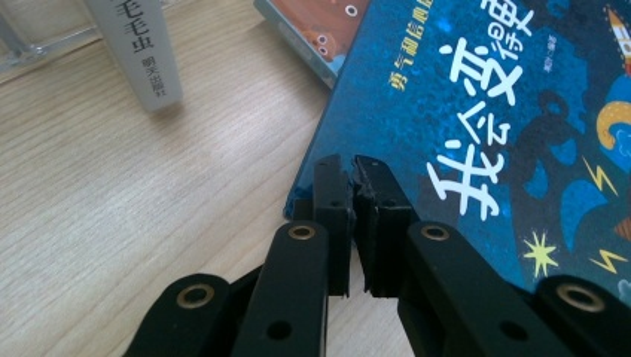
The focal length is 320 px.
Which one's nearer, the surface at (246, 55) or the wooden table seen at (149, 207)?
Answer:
The closer one is the wooden table seen at (149, 207).
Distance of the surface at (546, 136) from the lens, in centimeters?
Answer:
Depth: 14.3 cm.
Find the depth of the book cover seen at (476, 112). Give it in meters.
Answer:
0.136 m.
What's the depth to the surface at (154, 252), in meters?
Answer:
Somewhere near 0.119 m.
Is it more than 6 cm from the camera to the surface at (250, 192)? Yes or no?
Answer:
yes
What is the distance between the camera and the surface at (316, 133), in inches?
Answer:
Maybe 4.6 in.
